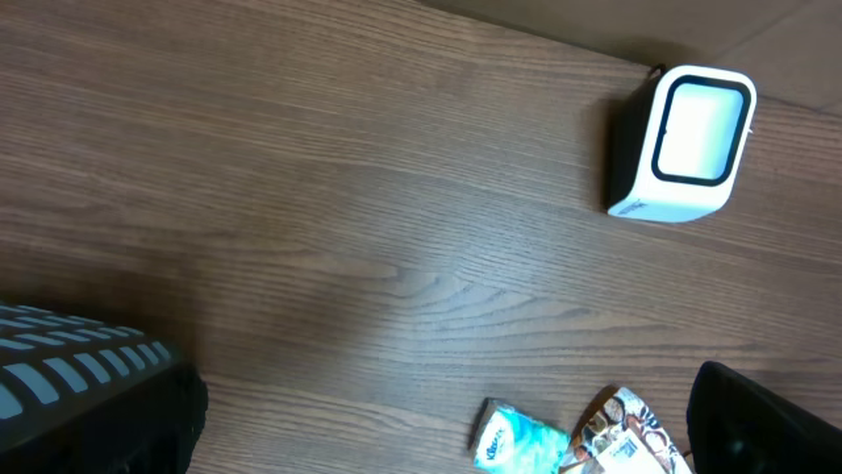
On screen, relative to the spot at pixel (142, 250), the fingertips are lower.
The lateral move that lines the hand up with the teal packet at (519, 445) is 8.1 cm to the right.
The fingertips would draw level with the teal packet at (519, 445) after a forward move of 17.5 cm.
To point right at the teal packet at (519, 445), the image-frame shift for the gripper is down.
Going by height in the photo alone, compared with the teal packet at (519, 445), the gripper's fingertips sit higher.
